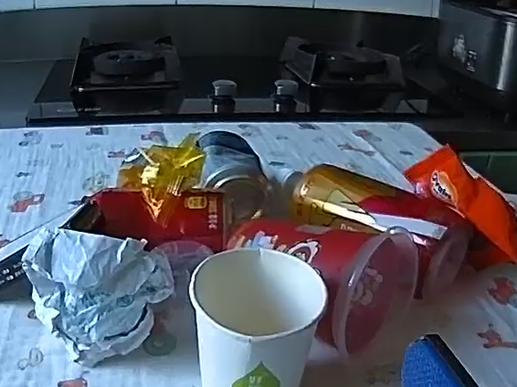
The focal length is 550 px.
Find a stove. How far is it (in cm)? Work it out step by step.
Pixel: (123, 81)
Endpoints: (46, 81), (403, 77)
Apparent size = √((403 − 46)² + (81 − 77)²) = 357 px
True size ≈ 68.5 cm
Depth = focal length × true size / apparent size = 550 × 68.5 / 357 = 105.5 cm
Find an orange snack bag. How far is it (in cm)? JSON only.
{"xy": [441, 177], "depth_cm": 37.3}
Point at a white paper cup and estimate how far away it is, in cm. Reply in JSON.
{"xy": [257, 302], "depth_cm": 29.8}
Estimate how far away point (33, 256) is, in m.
0.297
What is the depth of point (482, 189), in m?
0.352
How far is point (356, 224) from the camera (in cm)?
40.3
